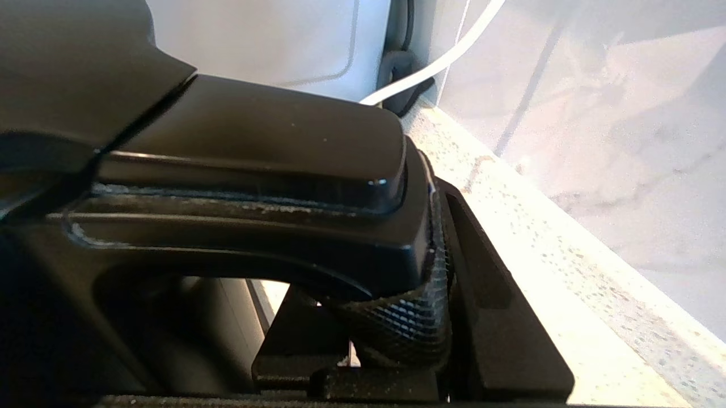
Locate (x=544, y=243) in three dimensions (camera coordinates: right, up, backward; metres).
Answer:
(0.157, -0.035, -0.318)

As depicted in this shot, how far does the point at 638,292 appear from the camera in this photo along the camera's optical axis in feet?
0.865

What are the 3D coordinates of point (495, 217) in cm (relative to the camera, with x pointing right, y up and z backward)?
(12.8, -1.4, -35.6)

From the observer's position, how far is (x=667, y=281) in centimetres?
25.5

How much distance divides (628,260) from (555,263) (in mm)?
53

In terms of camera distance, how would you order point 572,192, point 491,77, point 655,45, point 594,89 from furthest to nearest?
point 491,77 > point 572,192 > point 594,89 > point 655,45

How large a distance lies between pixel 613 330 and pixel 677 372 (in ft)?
0.140

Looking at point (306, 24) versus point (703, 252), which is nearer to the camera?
point (703, 252)

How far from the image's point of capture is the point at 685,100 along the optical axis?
217 millimetres

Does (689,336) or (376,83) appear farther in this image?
(376,83)

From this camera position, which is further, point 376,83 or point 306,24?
point 376,83

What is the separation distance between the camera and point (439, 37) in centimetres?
36.8

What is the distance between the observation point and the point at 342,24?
34.8 centimetres

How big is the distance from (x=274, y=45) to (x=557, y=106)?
245mm

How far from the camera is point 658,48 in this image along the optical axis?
21.9 cm

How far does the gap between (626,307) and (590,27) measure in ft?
0.667

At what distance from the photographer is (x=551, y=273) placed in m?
0.317

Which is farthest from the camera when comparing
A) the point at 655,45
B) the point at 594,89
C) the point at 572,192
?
the point at 572,192

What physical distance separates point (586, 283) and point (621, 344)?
0.049 meters

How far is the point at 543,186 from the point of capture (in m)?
0.319

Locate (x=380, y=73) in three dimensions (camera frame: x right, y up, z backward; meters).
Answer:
(0.018, 0.147, -0.411)

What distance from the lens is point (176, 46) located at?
284mm
